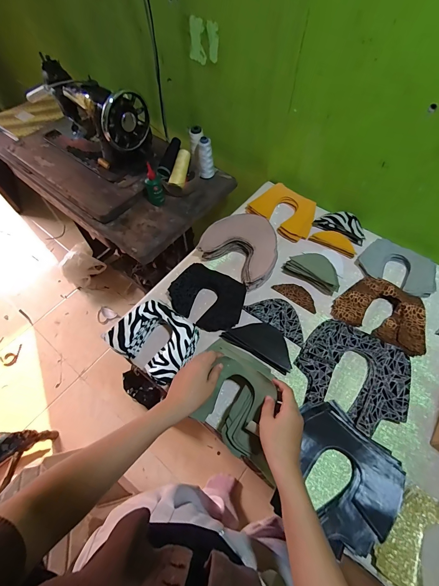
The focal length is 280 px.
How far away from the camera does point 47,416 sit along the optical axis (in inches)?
47.29

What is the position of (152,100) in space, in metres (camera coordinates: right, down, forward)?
(-0.215, -0.615, 0.905)

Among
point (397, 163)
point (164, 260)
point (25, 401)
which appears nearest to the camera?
point (397, 163)

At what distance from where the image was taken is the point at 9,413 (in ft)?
3.972

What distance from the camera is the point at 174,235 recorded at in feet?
2.460

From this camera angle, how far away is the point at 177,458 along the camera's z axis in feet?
3.648

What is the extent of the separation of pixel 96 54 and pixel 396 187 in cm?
98.8

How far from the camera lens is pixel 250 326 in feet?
1.962

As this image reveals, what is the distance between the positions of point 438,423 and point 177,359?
47.7cm

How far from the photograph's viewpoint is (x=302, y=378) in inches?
21.53

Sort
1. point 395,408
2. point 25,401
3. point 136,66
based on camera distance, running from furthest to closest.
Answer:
point 25,401, point 136,66, point 395,408

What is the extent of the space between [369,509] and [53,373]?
129.4 centimetres

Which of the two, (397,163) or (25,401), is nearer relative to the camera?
(397,163)

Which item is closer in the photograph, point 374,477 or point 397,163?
point 374,477

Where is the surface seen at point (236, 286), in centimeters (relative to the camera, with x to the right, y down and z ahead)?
(3.8, -1.5, 64.2)

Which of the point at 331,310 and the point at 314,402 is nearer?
the point at 314,402

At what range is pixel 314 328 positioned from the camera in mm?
596

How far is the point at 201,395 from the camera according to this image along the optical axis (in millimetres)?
447

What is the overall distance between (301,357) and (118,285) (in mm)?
1196

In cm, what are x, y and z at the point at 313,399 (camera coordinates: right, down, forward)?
(17.3, 19.7, 52.1)

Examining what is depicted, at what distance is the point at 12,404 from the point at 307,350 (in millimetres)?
1320

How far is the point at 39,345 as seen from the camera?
1.342 meters

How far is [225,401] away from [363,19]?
68.7 cm
